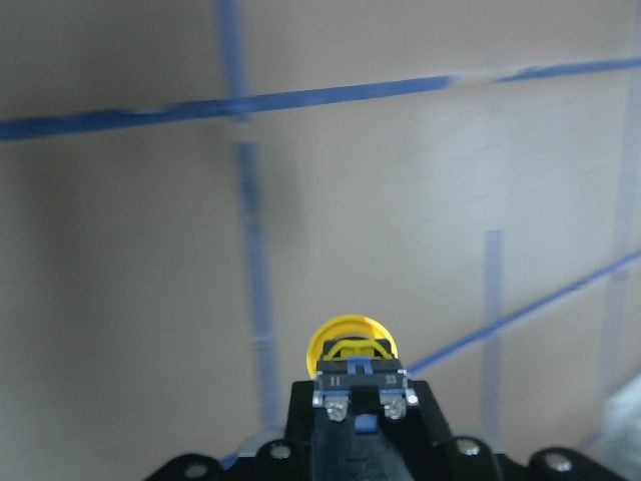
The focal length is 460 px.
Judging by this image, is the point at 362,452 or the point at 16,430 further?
the point at 16,430

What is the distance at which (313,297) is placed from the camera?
13.49 inches

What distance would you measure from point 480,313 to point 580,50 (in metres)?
0.283

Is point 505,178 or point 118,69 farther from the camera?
point 505,178

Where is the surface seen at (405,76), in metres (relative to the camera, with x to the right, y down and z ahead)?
(0.062, -0.125, 0.351)

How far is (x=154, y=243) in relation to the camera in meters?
0.273

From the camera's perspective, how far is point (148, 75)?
10.05 inches

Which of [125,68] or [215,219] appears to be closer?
[125,68]

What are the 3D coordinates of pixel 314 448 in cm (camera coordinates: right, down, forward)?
(-0.2, 5.7, 12.7)

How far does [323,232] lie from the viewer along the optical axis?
1.104 feet

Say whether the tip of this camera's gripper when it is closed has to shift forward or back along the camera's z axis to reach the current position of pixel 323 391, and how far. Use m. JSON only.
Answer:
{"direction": "back", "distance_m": 0.022}

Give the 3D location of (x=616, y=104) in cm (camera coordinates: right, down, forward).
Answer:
(33.1, -15.6, 52.3)

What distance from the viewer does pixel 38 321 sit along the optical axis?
247 millimetres

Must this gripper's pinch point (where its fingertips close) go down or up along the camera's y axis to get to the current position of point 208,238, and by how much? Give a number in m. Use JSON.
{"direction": "up", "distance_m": 0.060}

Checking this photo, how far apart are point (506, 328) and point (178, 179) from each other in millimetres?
371

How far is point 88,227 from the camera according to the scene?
253mm

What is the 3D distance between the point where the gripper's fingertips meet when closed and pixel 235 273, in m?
0.165

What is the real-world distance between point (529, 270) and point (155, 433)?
38.9 cm

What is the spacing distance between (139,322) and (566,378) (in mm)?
526

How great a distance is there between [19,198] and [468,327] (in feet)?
1.246

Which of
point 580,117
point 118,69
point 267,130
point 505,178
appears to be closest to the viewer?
point 118,69

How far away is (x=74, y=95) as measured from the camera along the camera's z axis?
0.781 ft

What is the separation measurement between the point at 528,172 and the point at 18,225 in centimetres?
42.4

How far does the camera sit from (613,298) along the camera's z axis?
609 millimetres

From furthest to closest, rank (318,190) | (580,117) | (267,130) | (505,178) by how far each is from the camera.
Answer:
(580,117) → (505,178) → (318,190) → (267,130)

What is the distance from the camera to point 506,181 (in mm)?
441

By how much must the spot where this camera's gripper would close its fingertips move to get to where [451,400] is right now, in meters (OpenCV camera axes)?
(0.114, 0.098, 0.297)
